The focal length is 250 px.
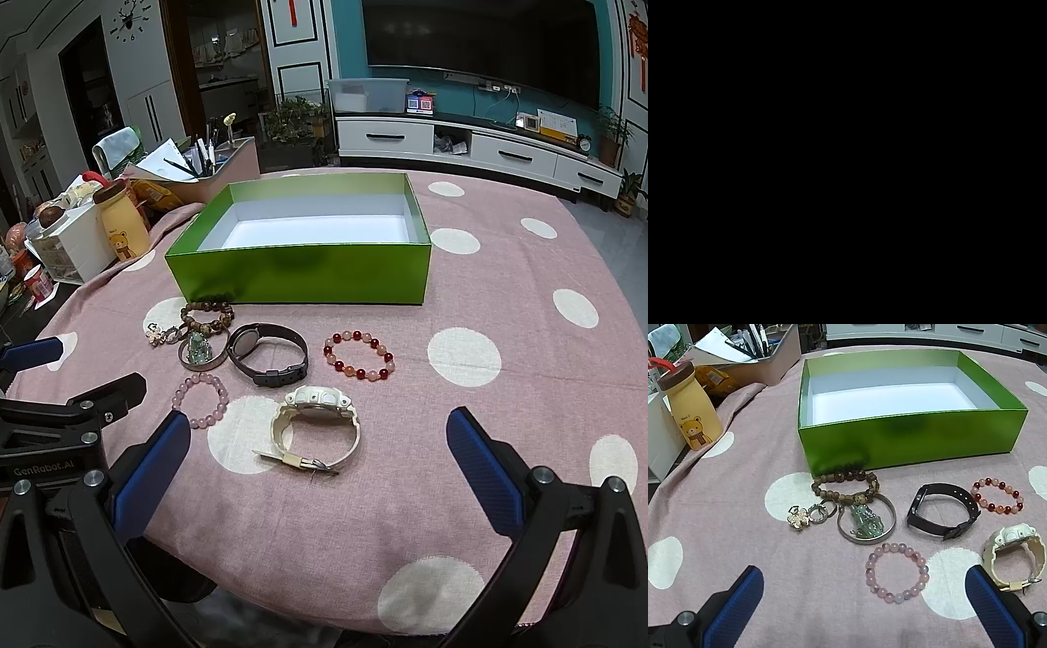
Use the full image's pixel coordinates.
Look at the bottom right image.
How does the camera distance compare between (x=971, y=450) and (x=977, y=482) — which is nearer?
(x=977, y=482)

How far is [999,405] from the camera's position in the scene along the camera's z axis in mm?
292

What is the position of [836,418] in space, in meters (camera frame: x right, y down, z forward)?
(-0.017, -0.101, 0.359)

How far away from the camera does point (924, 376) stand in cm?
40.3

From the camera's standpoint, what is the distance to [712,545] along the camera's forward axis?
0.240 metres

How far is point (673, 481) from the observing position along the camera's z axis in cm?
29.5

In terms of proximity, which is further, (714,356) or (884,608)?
(714,356)

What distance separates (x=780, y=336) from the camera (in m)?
0.482

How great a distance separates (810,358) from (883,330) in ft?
5.264

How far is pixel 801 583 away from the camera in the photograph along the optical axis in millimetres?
208

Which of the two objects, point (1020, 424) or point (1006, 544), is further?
point (1020, 424)

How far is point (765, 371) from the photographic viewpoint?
17.49 inches

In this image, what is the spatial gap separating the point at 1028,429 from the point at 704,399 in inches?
20.72

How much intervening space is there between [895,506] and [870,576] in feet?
0.266

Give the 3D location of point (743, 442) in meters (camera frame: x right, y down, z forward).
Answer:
(-0.159, -0.067, 0.351)

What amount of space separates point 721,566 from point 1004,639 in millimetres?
249

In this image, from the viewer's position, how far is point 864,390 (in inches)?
16.05
